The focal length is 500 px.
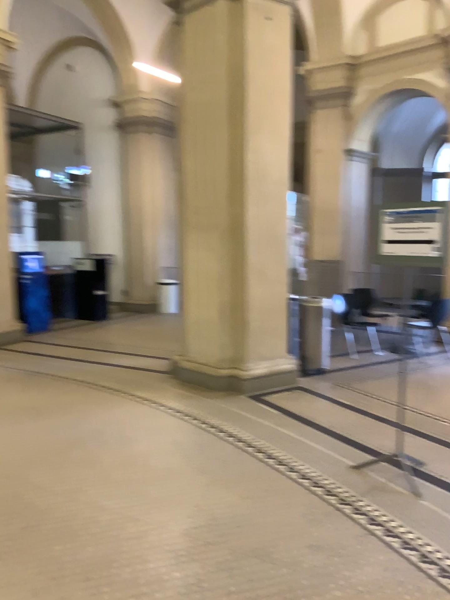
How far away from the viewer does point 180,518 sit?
2.84m

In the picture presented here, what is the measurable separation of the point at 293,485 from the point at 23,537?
5.27ft

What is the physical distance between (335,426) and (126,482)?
1846 mm

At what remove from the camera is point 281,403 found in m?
4.84

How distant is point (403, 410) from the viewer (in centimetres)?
458

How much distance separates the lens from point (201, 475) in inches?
132

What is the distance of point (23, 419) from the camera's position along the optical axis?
4367 mm

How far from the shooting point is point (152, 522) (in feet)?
9.17

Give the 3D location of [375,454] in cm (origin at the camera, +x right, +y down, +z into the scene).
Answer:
(111, 118, 368)

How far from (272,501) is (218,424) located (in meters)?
1.33

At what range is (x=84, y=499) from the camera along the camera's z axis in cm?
304

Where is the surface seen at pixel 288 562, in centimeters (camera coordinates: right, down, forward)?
(32, 132, 246)

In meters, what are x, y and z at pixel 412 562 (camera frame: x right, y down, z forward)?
(0.92, 1.31, 2.45)

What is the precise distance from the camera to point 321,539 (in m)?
2.65

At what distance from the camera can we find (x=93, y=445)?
3.84 m
